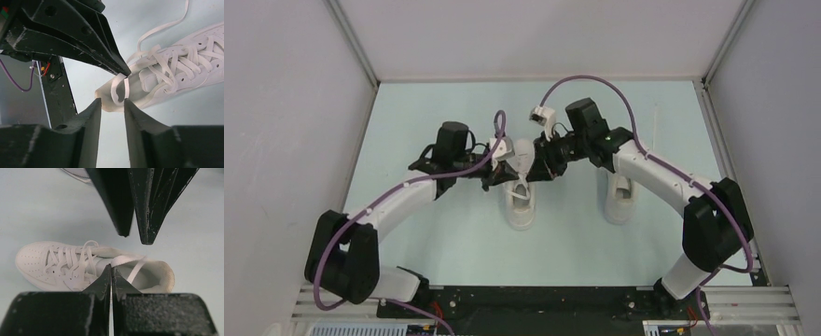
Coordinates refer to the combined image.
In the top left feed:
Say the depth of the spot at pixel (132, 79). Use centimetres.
22.6 cm

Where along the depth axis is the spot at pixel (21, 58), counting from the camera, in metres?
0.382 m

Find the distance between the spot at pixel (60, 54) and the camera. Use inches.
5.0 in

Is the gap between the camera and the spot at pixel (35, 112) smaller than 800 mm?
yes

